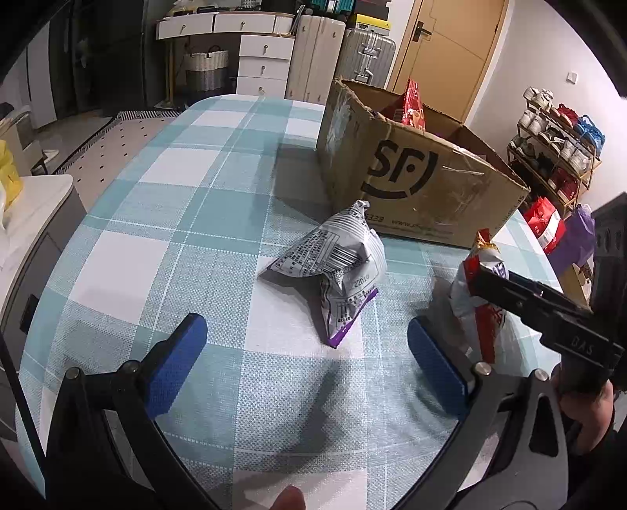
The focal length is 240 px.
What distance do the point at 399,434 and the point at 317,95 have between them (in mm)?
1922

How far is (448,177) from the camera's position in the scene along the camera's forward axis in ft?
0.579

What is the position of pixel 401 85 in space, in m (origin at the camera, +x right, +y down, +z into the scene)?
(0.947, -1.621, 1.903)

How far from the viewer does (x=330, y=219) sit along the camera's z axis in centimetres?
16.6

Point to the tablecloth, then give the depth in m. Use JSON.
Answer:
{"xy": [220, 235], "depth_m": 0.200}

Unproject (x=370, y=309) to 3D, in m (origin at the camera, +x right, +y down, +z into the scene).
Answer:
(0.050, 0.050, 0.183)

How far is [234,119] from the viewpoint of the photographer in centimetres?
36.4

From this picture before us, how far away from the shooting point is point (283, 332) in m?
0.158

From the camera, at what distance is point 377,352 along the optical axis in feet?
0.522

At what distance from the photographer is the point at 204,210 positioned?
0.705 feet

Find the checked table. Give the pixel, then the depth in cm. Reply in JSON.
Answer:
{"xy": [165, 250], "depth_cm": 17.8}

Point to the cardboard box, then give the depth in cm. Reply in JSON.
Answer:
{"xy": [412, 184], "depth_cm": 18.5}

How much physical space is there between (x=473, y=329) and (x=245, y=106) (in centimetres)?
50.3

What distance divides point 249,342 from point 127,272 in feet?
0.385

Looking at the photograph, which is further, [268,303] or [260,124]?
[260,124]

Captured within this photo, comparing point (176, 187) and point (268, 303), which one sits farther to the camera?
point (176, 187)

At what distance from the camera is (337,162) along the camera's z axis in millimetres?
228

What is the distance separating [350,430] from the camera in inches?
4.68

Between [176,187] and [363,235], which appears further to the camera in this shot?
[176,187]

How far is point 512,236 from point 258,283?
43.0 cm
